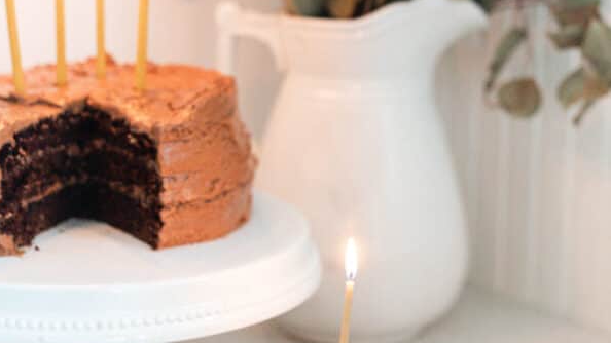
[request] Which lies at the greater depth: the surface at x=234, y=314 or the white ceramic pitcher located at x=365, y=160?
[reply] the white ceramic pitcher located at x=365, y=160
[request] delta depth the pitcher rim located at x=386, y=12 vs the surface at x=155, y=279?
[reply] 17.6cm
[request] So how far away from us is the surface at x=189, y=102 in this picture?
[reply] 112.6cm
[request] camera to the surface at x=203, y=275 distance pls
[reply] 106.2cm
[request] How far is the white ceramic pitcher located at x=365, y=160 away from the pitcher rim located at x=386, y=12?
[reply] 10.0cm
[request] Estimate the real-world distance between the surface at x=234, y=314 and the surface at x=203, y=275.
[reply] 2.8cm
